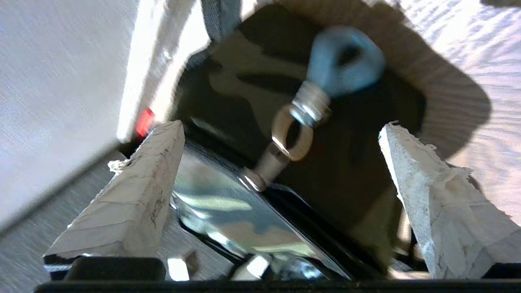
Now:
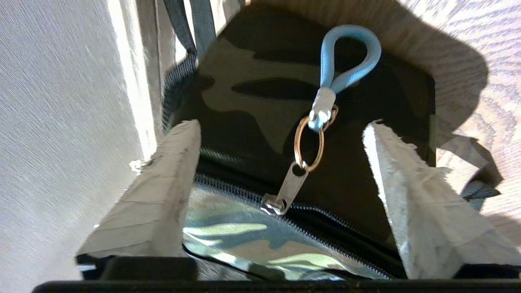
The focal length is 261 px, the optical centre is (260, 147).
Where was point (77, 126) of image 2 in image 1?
[75, 53]
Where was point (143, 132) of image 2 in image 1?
[131, 74]
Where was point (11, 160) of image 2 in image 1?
[6, 68]
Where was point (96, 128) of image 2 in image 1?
[91, 59]
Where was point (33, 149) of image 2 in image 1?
[29, 63]
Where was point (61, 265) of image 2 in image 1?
[12, 176]
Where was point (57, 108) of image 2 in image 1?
[64, 33]
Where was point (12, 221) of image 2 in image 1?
out of view
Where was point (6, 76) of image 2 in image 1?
out of view
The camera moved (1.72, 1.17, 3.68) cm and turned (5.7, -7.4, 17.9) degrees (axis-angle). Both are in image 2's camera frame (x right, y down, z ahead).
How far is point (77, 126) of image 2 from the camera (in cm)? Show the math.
Match in image 1: (75, 53)
Lens distortion: small
Without the rotation = (75, 53) rotated by (-5.7, 7.4, -17.9) degrees = (110, 137)
Disparity in x = 110 - 77 = 33 px
Pixels from centre = 110 - 260 = -150 px
Depth = (focal length · move right - pixels from centre · move ahead) / disparity = (261 · 1.72 - (-150) · 3.68) / 33 = (448.92 - (-552)) / 33 = 1000.92 / 33 = 30.3 cm
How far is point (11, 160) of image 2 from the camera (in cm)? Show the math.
Match in image 1: (6, 68)
Lens distortion: small
Without the rotation = (6, 68) rotated by (-5.7, 7.4, -17.9) degrees = (60, 169)
Disparity in x = 60 - 11 = 49 px
Pixels from centre = 60 - 260 = -200 px
Depth = (focal length · move right - pixels from centre · move ahead) / disparity = (261 · 1.72 - (-200) · 3.68) / 49 = (448.92 - (-736)) / 49 = 1184.92 / 49 = 24.2 cm
